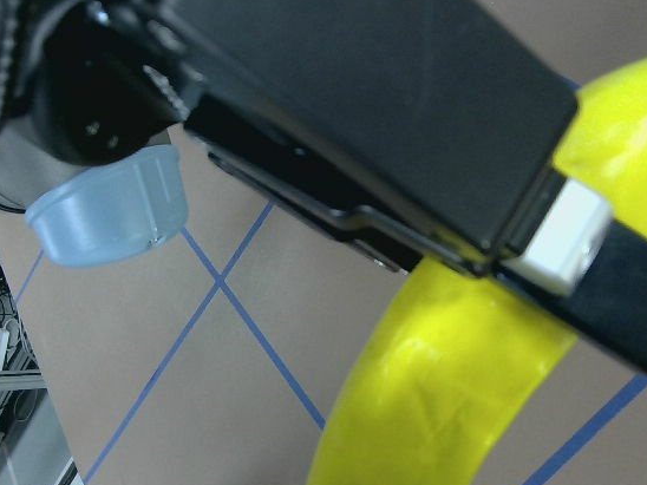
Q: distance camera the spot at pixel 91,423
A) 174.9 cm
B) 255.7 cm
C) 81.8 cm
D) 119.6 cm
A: C
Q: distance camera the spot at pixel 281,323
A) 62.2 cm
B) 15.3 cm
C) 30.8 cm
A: A
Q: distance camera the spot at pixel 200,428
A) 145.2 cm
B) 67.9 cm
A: B
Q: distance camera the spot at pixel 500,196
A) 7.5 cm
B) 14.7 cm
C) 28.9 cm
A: A
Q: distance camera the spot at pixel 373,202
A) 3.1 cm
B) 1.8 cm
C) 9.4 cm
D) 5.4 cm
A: C
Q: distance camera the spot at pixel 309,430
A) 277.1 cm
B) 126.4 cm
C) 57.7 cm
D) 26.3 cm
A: C
